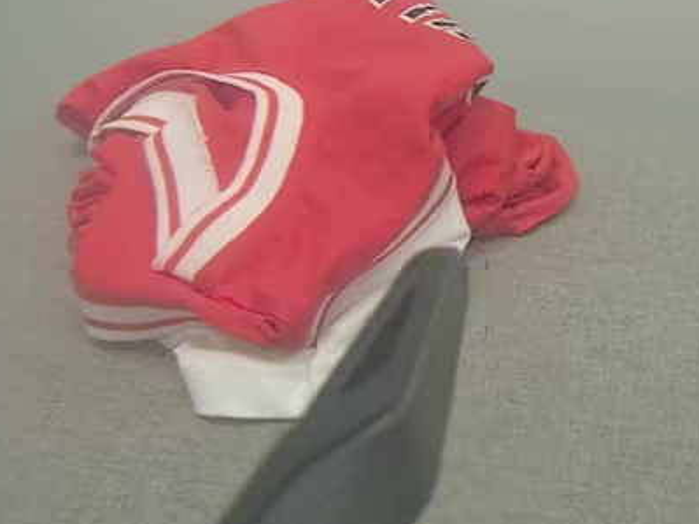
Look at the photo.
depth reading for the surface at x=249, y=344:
30.3 centimeters.
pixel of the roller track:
Not in frame.
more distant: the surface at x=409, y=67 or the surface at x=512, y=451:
The surface at x=409, y=67.
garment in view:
Yes.
